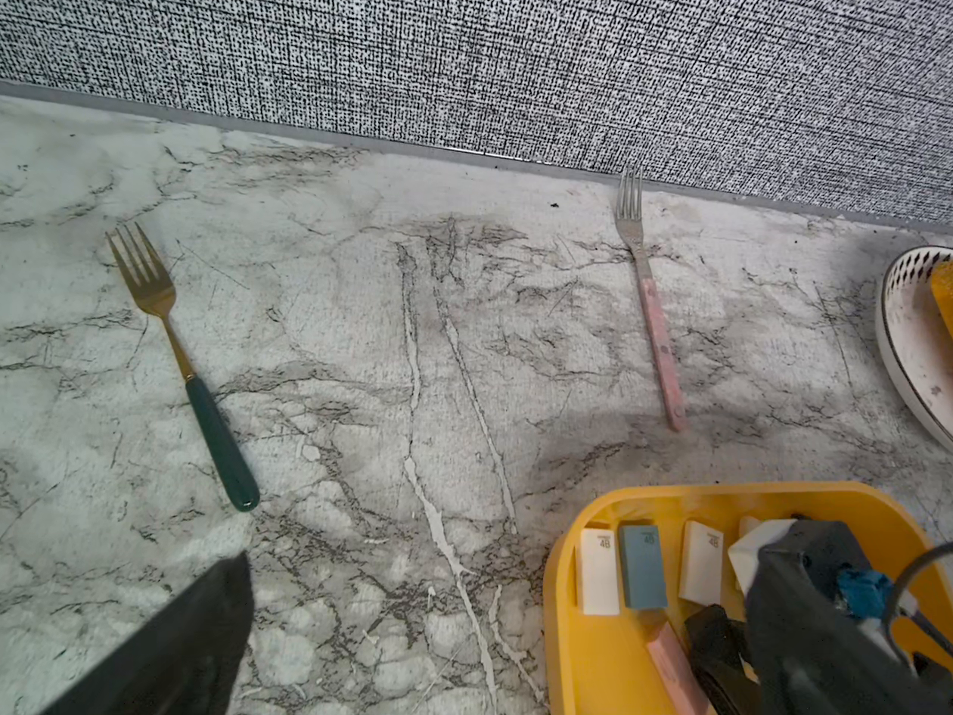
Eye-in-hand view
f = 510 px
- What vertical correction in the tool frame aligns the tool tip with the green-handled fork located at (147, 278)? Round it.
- Down 0.05 m.
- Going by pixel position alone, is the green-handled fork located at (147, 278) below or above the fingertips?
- Above.
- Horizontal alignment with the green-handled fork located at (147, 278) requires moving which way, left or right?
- Left.
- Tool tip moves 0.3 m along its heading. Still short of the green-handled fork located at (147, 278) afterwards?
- No.
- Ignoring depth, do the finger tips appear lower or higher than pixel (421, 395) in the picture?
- Lower.
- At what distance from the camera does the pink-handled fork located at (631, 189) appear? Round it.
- Approx. 0.46 m.
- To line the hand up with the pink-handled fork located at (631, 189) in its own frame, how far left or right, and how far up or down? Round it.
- Right 0.13 m, down 0.04 m.
